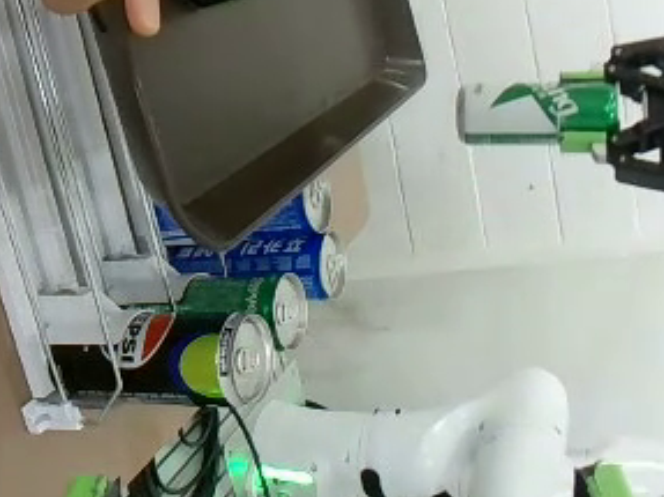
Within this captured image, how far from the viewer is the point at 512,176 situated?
1.935 m

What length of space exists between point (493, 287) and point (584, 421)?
0.422 meters

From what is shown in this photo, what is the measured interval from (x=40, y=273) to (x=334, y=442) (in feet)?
1.906

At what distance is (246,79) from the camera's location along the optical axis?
0.460 m

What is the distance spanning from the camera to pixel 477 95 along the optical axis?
0.668 meters

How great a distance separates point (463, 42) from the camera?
74.88 inches

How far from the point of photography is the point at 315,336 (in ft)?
7.325

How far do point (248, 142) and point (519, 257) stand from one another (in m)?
1.609

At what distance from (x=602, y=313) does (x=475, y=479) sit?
1117 millimetres

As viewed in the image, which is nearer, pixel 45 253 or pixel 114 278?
pixel 45 253

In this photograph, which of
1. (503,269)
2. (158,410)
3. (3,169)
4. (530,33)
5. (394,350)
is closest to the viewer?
(3,169)

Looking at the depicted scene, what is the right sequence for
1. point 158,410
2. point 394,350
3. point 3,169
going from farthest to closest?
point 394,350 > point 158,410 > point 3,169

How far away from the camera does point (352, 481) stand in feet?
3.301

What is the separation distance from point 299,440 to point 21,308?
0.593 metres

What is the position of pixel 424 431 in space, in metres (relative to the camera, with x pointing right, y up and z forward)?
(0.114, -0.219, 0.994)

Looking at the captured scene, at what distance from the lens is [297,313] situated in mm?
549

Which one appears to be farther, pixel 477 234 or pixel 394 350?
pixel 394 350

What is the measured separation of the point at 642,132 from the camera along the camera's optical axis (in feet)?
2.065

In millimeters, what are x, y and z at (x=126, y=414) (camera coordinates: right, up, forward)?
(-151, -124, 600)

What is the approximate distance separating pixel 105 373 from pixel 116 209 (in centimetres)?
14.1

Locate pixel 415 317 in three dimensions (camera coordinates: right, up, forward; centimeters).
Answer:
(21.3, -17.5, 211.8)

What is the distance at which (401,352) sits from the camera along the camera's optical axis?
216.1 cm
